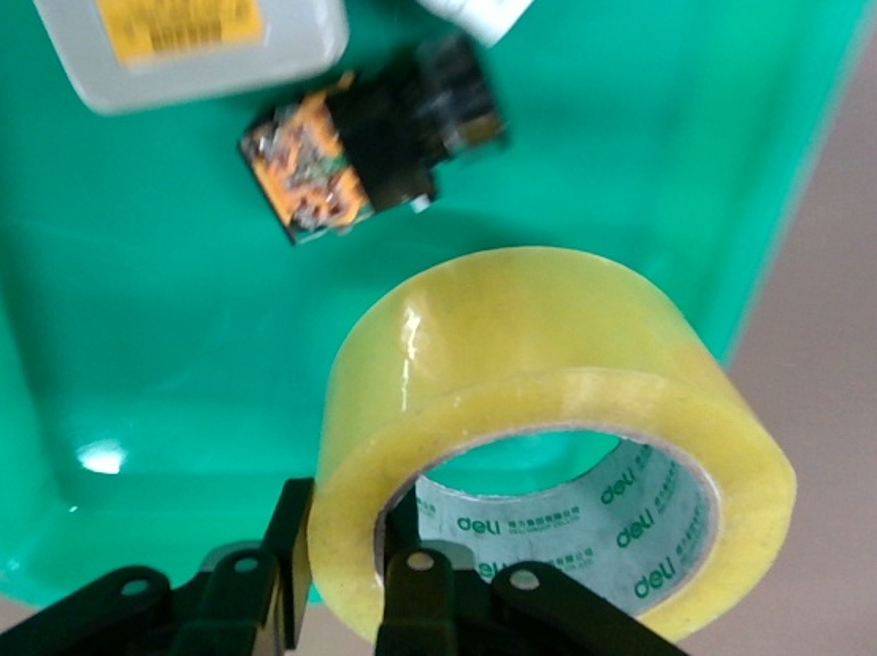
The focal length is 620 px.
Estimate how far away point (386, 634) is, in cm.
9.0
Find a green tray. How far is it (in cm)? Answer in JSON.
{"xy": [100, 306], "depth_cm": 20.4}
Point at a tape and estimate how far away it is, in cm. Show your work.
Pixel: (530, 339)
Opposite edges: (323, 442), (776, 444)
Size in the image = √((776 - 323)² + (444 - 442)²) = 453 px
Actual size ≈ 9.5 cm
Distance = focal length · actual size / size in the image = 620 · 9.5 / 453 = 13.0 cm
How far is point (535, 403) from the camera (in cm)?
11.8
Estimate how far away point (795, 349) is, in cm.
24.0
